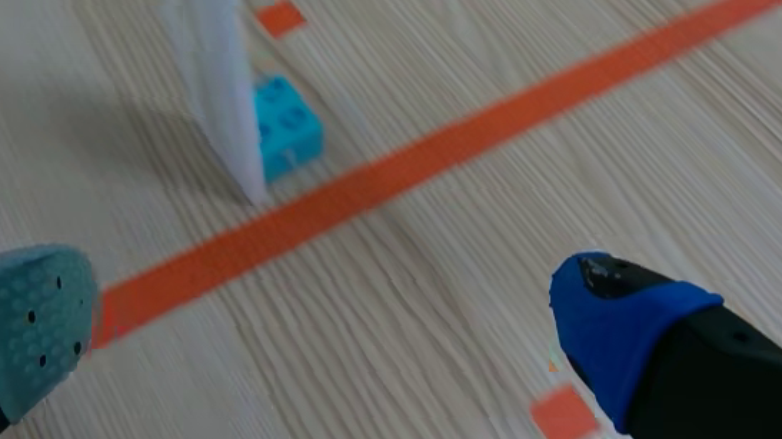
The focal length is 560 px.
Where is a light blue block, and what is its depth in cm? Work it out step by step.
Position in the image: (288, 125)
Endpoints: (283, 78), (295, 166)
Span in pixels = sqrt((295 - 283)^2 + (166 - 78)^2) = 89 px
True span: about 3.7 cm
Depth = focal length * true span / span in pixels = 560 * 3.7 / 89 = 23.3 cm
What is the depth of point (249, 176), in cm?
21.6
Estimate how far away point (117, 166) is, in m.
0.23
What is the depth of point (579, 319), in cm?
10.2
